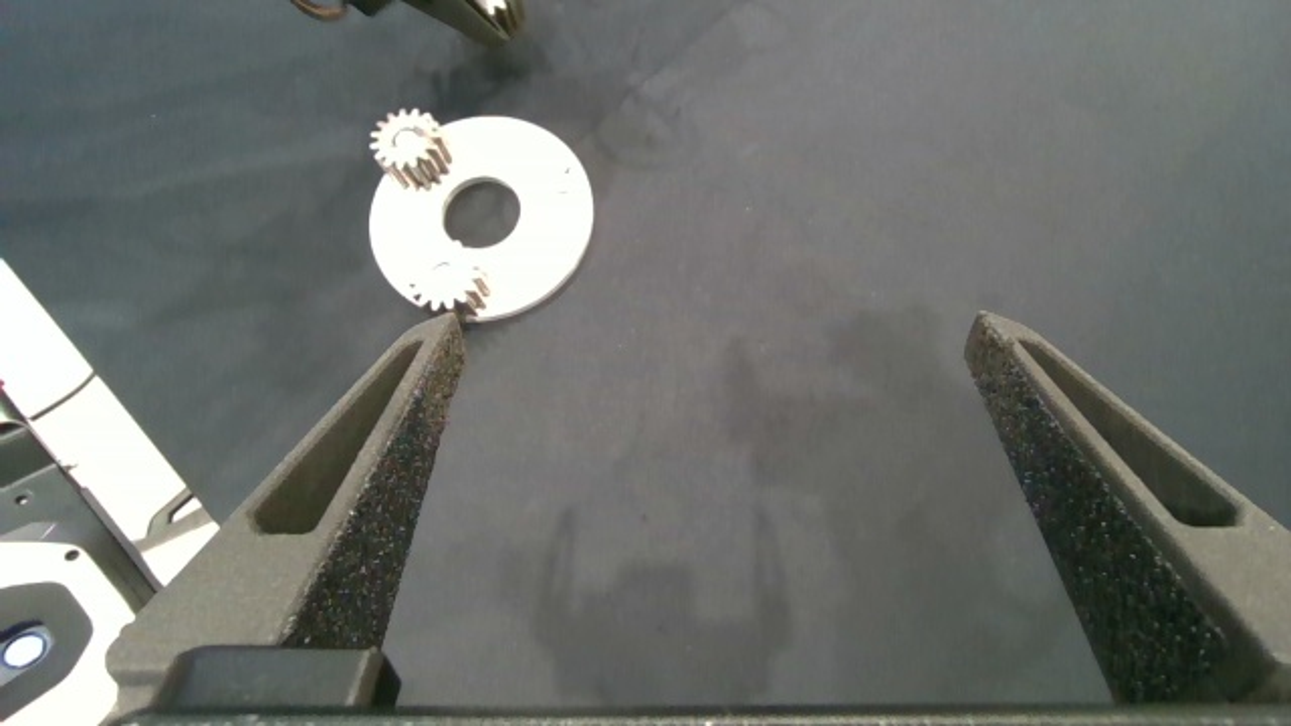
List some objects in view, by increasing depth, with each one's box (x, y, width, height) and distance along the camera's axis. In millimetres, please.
1. small beige gear: [424, 242, 66, 73], 381 mm
2. small beige gear: [369, 109, 83, 81], 390 mm
3. white round disc: [369, 117, 224, 204], 399 mm

